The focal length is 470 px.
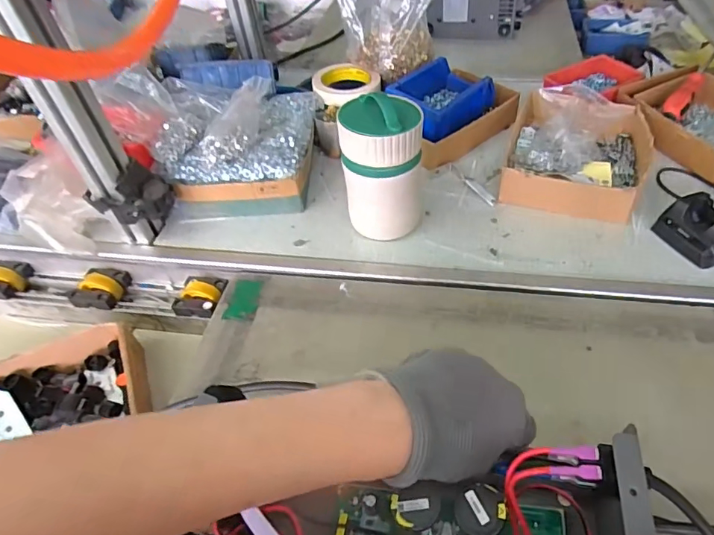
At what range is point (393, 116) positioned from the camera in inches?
19.87

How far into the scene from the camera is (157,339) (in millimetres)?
638

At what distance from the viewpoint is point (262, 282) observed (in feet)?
1.921

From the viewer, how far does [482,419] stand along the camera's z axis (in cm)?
26.3

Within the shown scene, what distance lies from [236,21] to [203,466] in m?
0.872

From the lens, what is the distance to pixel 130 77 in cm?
67.8

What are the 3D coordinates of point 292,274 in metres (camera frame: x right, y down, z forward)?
(-0.078, 0.009, 0.590)

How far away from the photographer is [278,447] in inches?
8.71

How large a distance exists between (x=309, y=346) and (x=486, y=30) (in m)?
0.883

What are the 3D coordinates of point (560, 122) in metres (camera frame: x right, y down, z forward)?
(0.283, -0.201, 0.632)

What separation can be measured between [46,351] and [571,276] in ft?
2.064

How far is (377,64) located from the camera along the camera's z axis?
774 mm

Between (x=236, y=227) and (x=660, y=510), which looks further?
(x=236, y=227)

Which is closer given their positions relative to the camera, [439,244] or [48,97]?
[48,97]

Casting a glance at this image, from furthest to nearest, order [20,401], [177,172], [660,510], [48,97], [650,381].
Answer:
1. [177,172]
2. [20,401]
3. [48,97]
4. [650,381]
5. [660,510]

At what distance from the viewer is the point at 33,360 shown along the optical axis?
1.964 feet

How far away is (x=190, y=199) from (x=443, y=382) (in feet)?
1.584

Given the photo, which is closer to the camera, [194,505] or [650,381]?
[194,505]

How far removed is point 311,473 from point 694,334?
44.4 cm

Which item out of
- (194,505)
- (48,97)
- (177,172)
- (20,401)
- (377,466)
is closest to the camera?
(194,505)

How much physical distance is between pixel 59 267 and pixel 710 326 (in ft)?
2.692

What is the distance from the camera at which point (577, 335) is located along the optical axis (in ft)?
1.567

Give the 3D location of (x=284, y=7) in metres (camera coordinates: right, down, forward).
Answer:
(-0.224, -0.824, 1.528)
